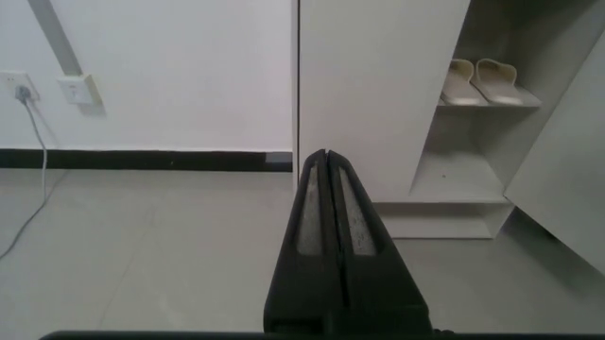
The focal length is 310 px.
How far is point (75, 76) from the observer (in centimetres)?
66.2

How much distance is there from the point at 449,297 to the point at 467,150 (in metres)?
0.331

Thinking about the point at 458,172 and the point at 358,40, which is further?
the point at 458,172

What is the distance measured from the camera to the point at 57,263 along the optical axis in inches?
24.51

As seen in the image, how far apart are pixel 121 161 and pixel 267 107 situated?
419 mm

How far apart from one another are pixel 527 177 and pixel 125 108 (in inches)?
33.42

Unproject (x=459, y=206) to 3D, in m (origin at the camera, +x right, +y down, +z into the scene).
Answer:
(0.367, 0.074, 0.714)

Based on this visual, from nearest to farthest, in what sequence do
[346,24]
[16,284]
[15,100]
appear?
[346,24], [16,284], [15,100]

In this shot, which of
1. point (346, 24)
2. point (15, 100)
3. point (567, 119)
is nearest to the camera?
point (346, 24)

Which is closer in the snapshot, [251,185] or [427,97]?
[427,97]

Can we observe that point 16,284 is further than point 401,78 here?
Yes

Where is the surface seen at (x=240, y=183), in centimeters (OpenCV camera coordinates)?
(-15.4, 2.3, 78.9)

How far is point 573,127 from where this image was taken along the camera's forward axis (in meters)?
0.462

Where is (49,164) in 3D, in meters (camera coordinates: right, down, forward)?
(-0.673, -0.026, 0.822)

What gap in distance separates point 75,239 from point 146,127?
29.5 cm

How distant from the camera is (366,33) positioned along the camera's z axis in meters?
0.393

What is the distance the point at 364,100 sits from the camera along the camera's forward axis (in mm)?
453

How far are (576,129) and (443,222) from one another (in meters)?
0.302

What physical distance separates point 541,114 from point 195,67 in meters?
0.664

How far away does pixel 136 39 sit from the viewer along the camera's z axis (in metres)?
0.625

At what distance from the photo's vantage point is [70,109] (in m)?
0.725

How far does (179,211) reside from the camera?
0.724 metres

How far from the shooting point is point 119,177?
80.8 cm
